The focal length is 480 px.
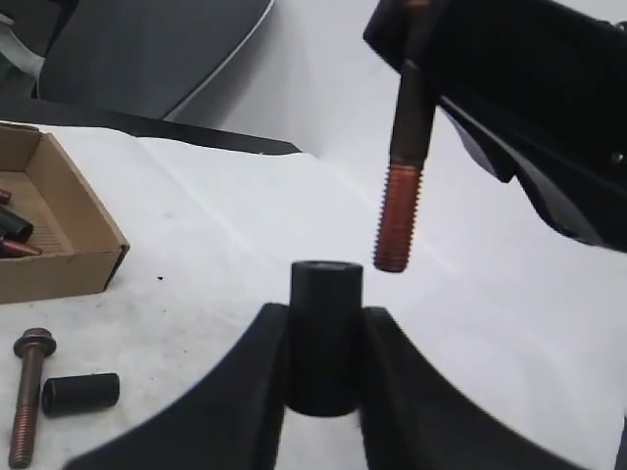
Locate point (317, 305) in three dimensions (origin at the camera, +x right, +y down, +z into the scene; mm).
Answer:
(1, 20, 107)

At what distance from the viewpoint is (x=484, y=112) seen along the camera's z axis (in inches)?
4.32

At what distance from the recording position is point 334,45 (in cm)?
83.8

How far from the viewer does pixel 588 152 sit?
121 mm

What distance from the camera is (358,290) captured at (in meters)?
0.110

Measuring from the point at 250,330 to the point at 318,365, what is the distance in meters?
0.018

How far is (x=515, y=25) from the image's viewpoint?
0.343 ft

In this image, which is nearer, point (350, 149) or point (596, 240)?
point (596, 240)

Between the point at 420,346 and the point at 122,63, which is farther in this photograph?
the point at 122,63

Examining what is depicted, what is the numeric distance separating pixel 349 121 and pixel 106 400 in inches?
25.82

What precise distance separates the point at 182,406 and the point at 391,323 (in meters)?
0.049

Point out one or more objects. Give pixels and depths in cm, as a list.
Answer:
- bolt [399, 220]: 10.9 cm
- upright black sleeve [325, 288]: 10.7 cm

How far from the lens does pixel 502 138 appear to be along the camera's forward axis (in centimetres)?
11.2

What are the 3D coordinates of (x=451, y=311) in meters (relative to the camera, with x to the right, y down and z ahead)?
(0.170, 0.122, 0.604)

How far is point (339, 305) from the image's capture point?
0.106m

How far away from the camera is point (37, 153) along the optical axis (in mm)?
395

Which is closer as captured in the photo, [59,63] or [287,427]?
[287,427]

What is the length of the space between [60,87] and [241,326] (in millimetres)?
894
